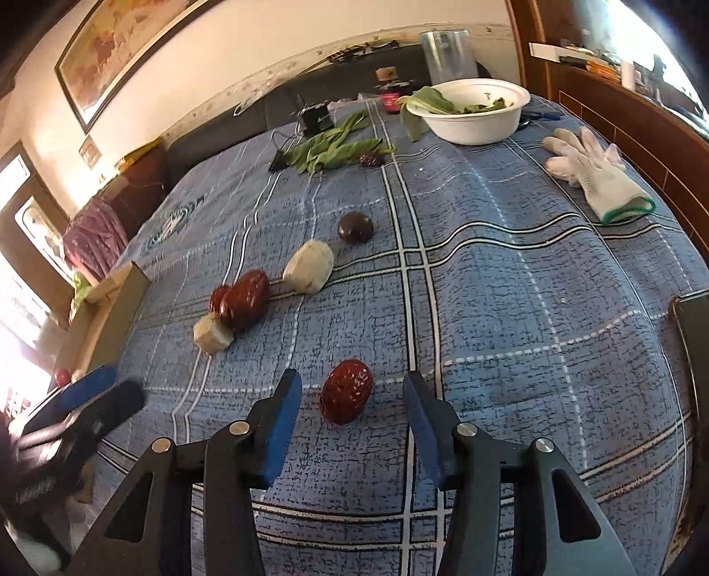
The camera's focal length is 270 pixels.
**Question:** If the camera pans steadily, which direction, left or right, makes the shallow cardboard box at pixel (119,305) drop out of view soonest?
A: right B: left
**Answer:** A

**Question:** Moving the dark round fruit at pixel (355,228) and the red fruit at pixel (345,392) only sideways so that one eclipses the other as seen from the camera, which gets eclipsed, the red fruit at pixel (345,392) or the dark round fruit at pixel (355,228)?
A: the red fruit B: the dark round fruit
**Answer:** B

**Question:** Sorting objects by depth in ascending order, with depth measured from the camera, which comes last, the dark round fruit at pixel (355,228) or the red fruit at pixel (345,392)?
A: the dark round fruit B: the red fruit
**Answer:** A

